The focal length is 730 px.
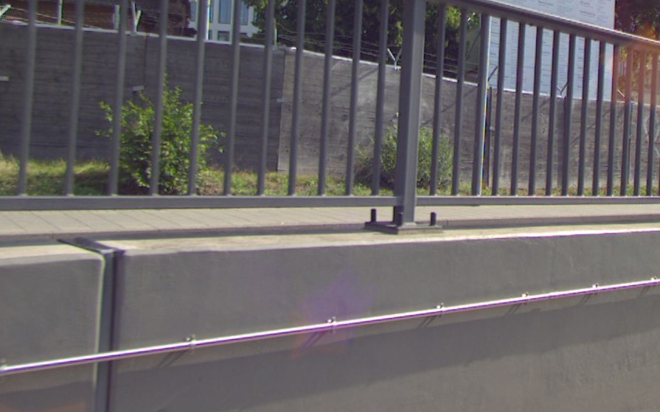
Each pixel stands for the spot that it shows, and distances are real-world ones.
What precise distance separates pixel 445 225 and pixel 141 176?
398 centimetres

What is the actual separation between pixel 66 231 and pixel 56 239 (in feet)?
0.46

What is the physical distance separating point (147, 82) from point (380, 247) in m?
6.26

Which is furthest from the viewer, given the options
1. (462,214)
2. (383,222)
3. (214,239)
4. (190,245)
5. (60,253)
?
(462,214)

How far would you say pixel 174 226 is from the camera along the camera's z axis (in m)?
8.10

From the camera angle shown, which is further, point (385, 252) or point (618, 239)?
point (618, 239)

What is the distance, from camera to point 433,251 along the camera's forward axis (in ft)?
23.0

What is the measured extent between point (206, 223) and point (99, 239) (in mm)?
1156

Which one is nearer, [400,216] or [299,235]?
[299,235]

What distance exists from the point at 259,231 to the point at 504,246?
9.10ft

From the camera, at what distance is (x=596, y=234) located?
9180 mm

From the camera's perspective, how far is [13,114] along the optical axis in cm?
1194

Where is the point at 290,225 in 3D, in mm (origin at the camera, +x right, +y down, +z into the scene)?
(-421, 212, 8612)

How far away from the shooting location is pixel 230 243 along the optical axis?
7609mm

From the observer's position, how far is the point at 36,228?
7.46 m

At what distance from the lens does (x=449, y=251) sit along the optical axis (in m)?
7.05

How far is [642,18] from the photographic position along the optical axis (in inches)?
1233

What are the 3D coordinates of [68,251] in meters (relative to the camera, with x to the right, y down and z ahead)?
(-2.24, 0.36, 6.82)

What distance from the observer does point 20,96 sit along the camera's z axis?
1190 centimetres

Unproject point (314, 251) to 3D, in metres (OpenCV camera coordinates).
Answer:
(-0.12, 0.40, 6.90)

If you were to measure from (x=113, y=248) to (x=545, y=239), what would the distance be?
15.1 ft

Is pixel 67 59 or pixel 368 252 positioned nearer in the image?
pixel 368 252

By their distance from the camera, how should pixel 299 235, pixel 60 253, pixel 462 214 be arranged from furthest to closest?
pixel 462 214 → pixel 299 235 → pixel 60 253
